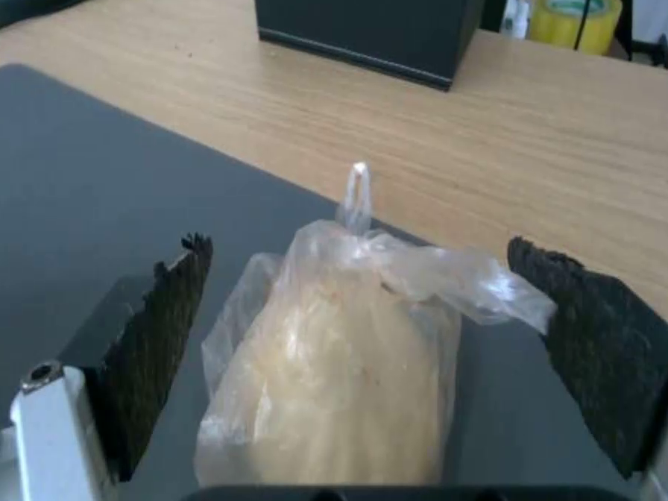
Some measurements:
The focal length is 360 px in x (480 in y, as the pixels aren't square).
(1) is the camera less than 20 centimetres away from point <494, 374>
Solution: yes
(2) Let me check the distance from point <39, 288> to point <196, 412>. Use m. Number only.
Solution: 0.109
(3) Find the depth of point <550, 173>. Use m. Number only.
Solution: 0.235
